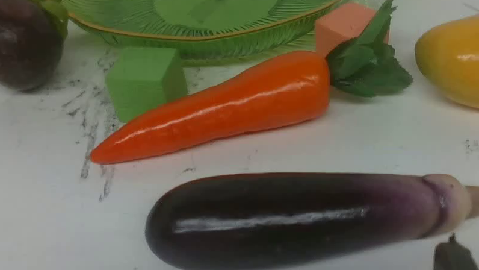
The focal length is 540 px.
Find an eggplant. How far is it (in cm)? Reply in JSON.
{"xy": [293, 222], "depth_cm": 23.7}
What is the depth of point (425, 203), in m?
0.25
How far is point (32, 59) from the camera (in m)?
0.33
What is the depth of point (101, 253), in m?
0.27
